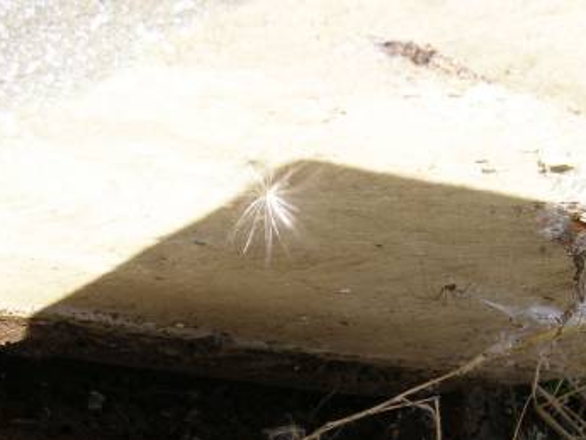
I need to know if the spot at pixel (x=325, y=203) is closer than 70 centimeters to the camera. Write 1 for yes and 0 for no.
1

What's the z-distance of the white dandelion seed from the camera?
46 centimeters

farther from camera: the spot at pixel (x=362, y=152) than the spot at pixel (x=34, y=36)? Write 1 for yes and 0 for no.
1

